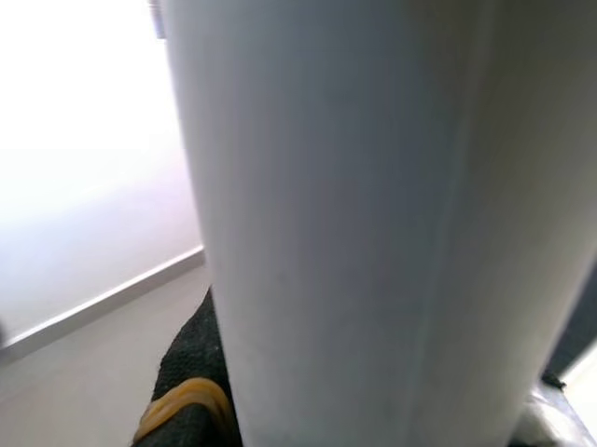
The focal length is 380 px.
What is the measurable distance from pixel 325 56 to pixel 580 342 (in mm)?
67

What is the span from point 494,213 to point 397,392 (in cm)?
3.4

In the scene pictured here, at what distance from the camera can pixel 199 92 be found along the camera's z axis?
54 millimetres

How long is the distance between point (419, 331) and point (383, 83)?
37 millimetres

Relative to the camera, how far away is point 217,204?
0.197 feet

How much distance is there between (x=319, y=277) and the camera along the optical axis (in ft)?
0.183

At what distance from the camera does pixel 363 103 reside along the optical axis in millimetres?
45

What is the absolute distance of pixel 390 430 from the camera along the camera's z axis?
2.64 inches

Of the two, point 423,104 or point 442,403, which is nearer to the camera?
point 423,104

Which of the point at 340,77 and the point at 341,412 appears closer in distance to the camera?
the point at 340,77

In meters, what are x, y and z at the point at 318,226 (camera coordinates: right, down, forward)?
(0.003, 0.001, 0.053)

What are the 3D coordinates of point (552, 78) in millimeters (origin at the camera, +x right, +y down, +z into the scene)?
(30, -17, 44)

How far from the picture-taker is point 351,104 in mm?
45

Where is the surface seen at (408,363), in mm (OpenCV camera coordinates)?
(18, 23, 60)

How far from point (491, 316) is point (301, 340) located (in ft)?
0.098

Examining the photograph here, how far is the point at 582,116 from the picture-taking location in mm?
47

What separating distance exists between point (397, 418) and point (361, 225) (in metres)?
0.038

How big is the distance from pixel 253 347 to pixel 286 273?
1.8 centimetres

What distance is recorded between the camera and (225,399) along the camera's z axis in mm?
70

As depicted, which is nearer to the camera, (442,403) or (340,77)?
(340,77)

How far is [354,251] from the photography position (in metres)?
0.053
